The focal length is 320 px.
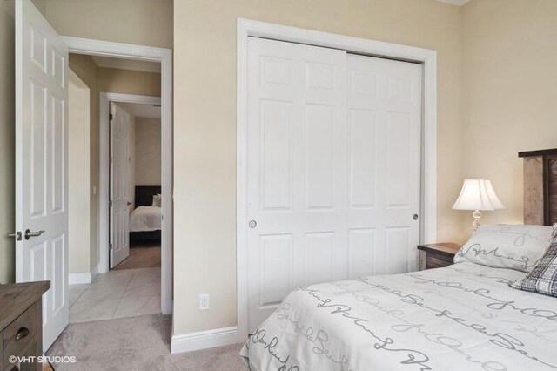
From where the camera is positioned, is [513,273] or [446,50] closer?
[513,273]

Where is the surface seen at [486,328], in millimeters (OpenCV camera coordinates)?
(707, 486, 1079)

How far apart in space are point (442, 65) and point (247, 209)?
2234 millimetres

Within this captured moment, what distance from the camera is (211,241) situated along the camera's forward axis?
7.49 ft

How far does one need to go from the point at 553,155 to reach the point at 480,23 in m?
1.40

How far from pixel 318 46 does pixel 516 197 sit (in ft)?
6.47

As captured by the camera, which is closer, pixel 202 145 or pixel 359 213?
pixel 202 145

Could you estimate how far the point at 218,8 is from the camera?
228cm

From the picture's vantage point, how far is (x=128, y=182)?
528cm

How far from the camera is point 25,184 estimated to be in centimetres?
189

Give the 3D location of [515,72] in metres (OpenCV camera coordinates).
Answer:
(1.88, -0.89, 2.53)

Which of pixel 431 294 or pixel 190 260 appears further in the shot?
pixel 190 260

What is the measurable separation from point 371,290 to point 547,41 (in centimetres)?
232

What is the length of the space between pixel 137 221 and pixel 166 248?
3619 millimetres

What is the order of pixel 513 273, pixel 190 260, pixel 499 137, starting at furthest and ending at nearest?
1. pixel 499 137
2. pixel 190 260
3. pixel 513 273

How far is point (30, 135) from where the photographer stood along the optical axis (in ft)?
6.44

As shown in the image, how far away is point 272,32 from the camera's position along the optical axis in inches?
94.7

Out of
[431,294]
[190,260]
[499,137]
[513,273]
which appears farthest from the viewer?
[499,137]

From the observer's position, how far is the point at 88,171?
382cm

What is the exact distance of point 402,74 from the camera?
112 inches

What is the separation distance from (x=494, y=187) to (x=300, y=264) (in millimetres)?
1766

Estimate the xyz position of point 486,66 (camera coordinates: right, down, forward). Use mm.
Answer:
(1808, -1035, 2771)

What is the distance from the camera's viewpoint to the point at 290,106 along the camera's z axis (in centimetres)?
250
